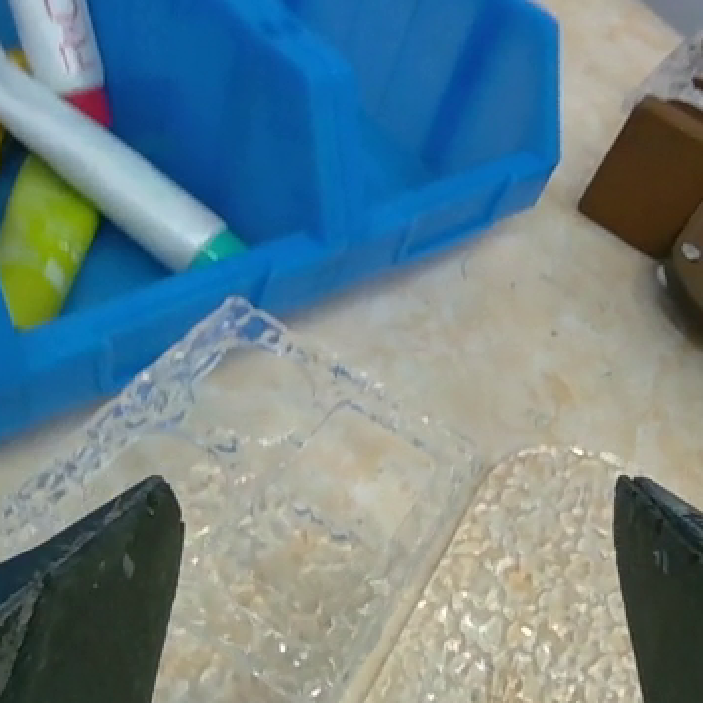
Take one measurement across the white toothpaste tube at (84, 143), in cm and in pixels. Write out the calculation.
Actual span ≈ 2.8 cm
Edge pixels: (59, 175), (98, 126)
Apparent span = √((98 − 59)² + (175 − 126)²) = 63 px
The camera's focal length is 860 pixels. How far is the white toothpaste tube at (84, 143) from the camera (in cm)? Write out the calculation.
Distance = focal length × actual span ÷ apparent span = 860 × 2.8 ÷ 63 = 38.2 cm
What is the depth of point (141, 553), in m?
0.127
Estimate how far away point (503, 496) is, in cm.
36.3
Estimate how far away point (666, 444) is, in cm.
41.7
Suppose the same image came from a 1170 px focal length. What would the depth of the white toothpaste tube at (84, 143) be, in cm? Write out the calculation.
Distance = focal length × actual span ÷ apparent span = 1170 × 2.8 ÷ 63 = 52.0 cm
